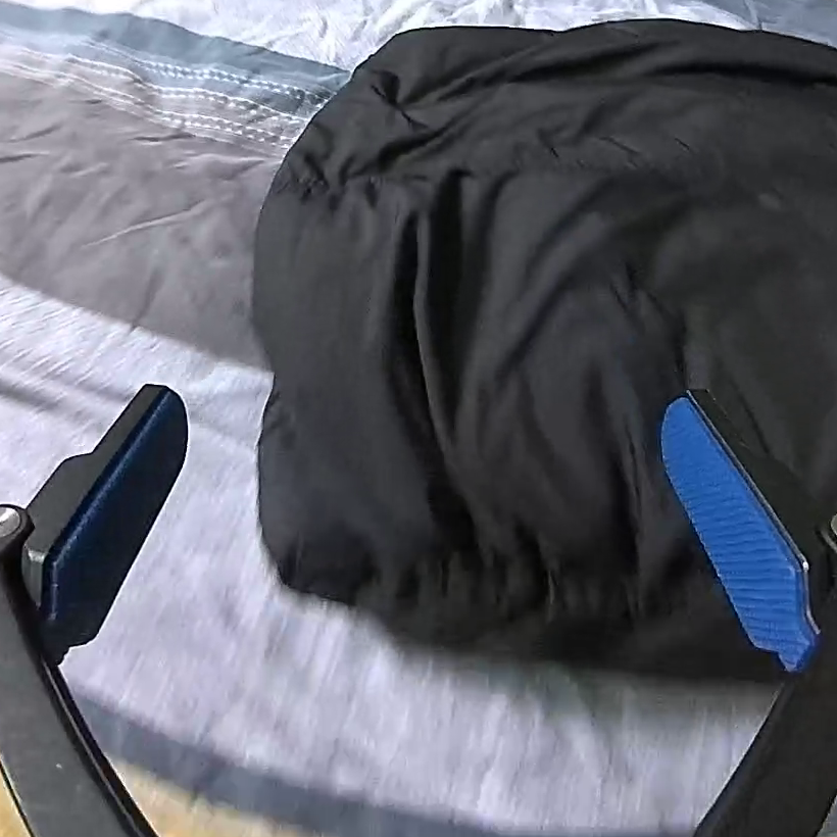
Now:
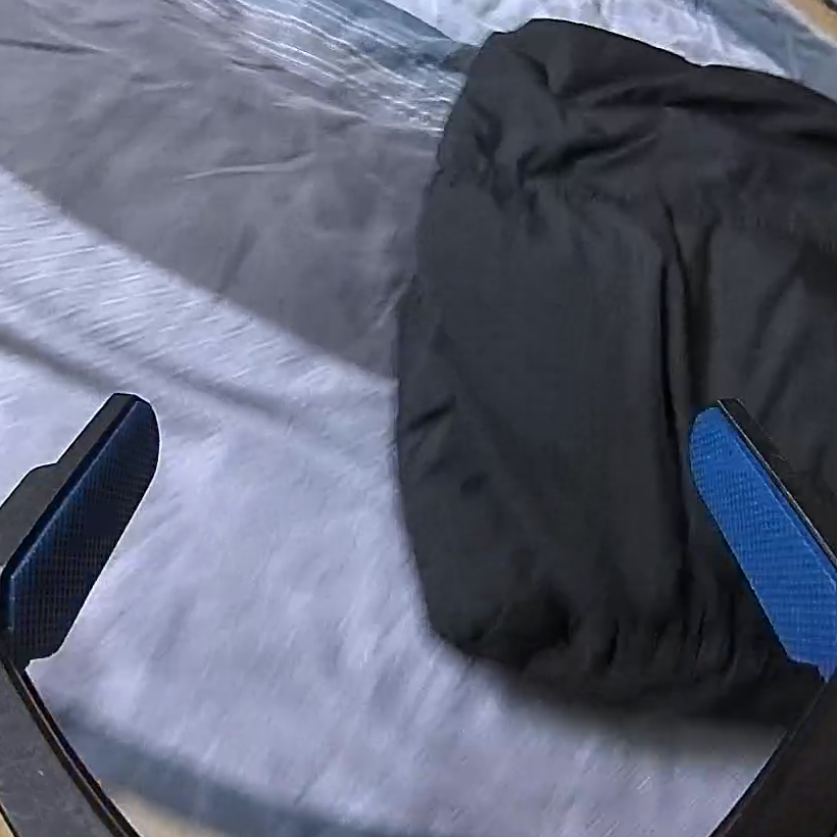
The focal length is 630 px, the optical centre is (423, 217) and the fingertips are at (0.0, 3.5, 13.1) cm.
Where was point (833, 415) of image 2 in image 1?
[617, 331]
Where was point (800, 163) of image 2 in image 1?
[639, 97]
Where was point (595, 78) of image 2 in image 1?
[444, 74]
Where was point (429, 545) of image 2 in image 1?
[265, 503]
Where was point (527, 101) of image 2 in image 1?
[363, 113]
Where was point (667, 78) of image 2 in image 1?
[516, 55]
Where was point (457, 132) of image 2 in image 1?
[294, 155]
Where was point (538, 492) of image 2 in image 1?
[334, 447]
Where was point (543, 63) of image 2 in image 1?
[396, 74]
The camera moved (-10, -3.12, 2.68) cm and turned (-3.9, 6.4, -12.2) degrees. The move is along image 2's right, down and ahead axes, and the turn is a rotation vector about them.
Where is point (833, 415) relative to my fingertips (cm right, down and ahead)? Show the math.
In image 1: (617, 331)
Lens distortion: too large to triangulate
Depth by eye ≈ 17.1 cm
Right of the camera ≈ 13.8 cm
Down from the camera ≈ 6.7 cm
Offset = (right, down, depth) − fingertips = (13.8, 6.7, 17.1) − (0.0, 3.5, 13.1) = (13.8, 3.2, 4.0) cm
Between the fingers? no
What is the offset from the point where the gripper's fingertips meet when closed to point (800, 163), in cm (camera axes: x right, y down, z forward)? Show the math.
In image 1: (639, 97)
Lens distortion: too large to triangulate
Depth by eye ≈ 26.3 cm
Right of the camera ≈ 18.2 cm
Down from the camera ≈ -2.6 cm
Offset = (right, down, depth) − fingertips = (18.2, -2.6, 26.3) − (0.0, 3.5, 13.1) = (18.2, -6.1, 13.2) cm
Between the fingers? no
